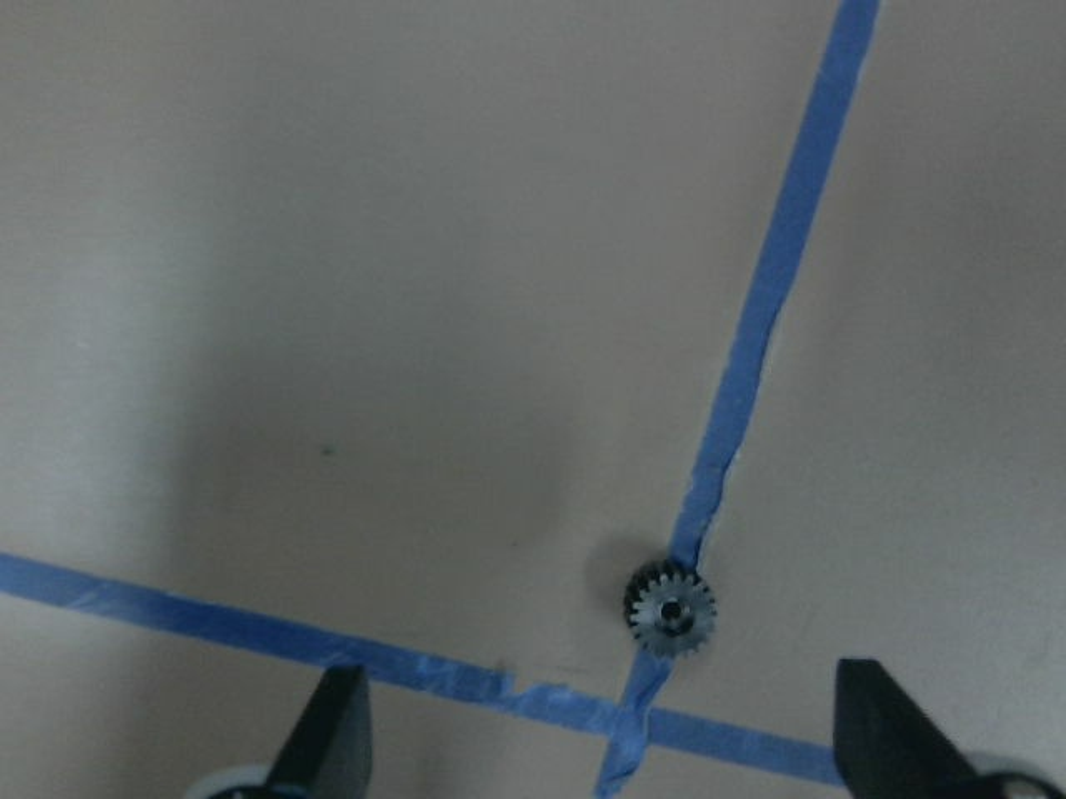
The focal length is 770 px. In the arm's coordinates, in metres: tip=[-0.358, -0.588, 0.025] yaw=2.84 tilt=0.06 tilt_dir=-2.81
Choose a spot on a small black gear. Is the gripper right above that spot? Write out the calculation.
Small black gear: at (672, 611)
Spot straight below the gripper: (581, 619)
Offset right in the picture ≈ 0.021 m
Offset up in the picture ≈ 0.003 m
Picture right, in the arm's axes = (cos(yaw), sin(yaw)) = (cos(2.84), sin(2.84)) = (-0.955, 0.297)
Picture up, in the arm's axes = (-sin(yaw), cos(yaw)) = (-0.297, -0.955)
Move = offset right × picture right + offset up × picture up = 0.021 × (-0.955, 0.297) + 0.003 × (-0.297, -0.955) = (-0.021, 0.003) m
Target = tip + move = (-0.358, -0.588) + (-0.021, 0.003) = (-0.379, -0.585) m
Distance to move = √((-0.021)² + 0.003²) = 0.021 m
Lined up (within 0.02 m)? 0.021 ≥ 0.02, so no
